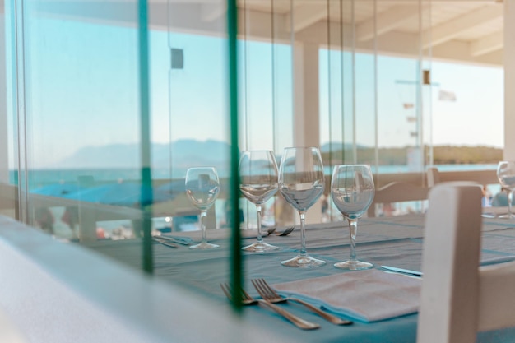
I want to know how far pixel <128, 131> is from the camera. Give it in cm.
132 centimetres.
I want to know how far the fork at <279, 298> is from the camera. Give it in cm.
131 centimetres.
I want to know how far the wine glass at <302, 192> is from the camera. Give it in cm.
162 centimetres.
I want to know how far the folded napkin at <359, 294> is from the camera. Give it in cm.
133 centimetres.
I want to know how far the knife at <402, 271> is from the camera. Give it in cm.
150 centimetres.
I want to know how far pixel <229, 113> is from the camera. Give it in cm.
106 centimetres.
